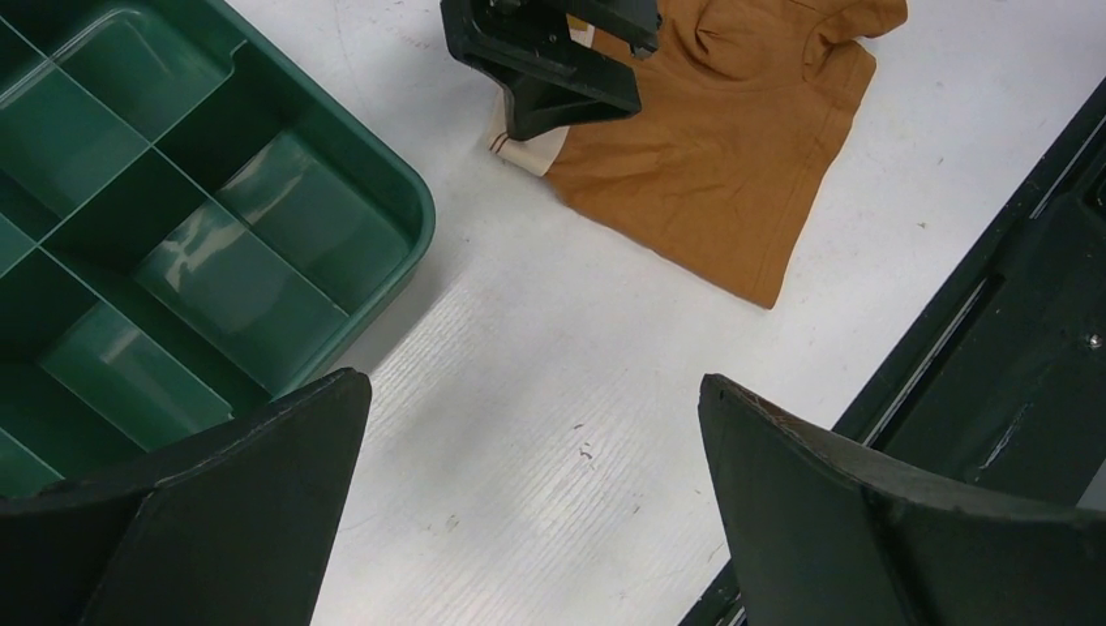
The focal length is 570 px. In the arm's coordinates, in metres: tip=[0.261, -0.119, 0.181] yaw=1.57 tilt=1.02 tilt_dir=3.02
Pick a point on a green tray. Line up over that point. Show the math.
Green tray: at (378, 170)
Where the gripper would land: (485, 387)
Offset right in the picture ≈ -0.056 m
Offset up in the picture ≈ 0.100 m
Picture right, in the arm's axes = (cos(yaw), sin(yaw)) = (cos(1.57), sin(1.57)) = (0.001, 1.000)
Picture up, in the arm's axes = (-sin(yaw), cos(yaw)) = (-1.000, 0.001)
Move = offset right · picture right + offset up · picture up = -0.056 · (0.001, 1.000) + 0.100 · (-1.000, 0.001) = (-0.100, -0.056) m
Goal = tip + move = (0.261, -0.119) + (-0.100, -0.056) = (0.161, -0.175) m
Length of the move = √((-0.100)² + (-0.056)²) = 0.115 m
Lined up before moving (within 0.02 m)? 0.115 ≥ 0.02, so no
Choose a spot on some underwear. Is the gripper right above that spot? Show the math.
Underwear: at (717, 157)
Where the gripper would land: (485, 387)
Offset right in the picture ≈ 0.144 m
Offset up in the picture ≈ 0.146 m
Picture right, in the arm's axes = (cos(yaw), sin(yaw)) = (cos(1.57), sin(1.57)) = (0.001, 1.000)
Picture up, in the arm's axes = (-sin(yaw), cos(yaw)) = (-1.000, 0.001)
Move = offset right · picture right + offset up · picture up = 0.144 · (0.001, 1.000) + 0.146 · (-1.000, 0.001) = (-0.146, 0.144) m
Goal = tip + move = (0.261, -0.119) + (-0.146, 0.144) = (0.115, 0.025) m
Length of the move = √((-0.146)² + 0.144²) = 0.205 m
Lined up (within 0.02 m)? 0.205 ≥ 0.02, so no
